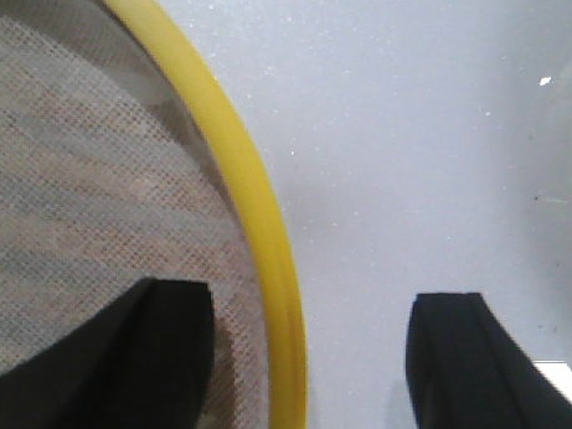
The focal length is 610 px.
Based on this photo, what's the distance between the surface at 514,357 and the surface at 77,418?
6.2 cm
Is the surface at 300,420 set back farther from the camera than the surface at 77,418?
yes
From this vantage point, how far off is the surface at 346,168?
18.1 cm
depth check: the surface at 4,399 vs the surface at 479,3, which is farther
the surface at 479,3
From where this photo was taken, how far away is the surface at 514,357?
9.2 cm
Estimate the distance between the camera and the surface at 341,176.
18.1 cm
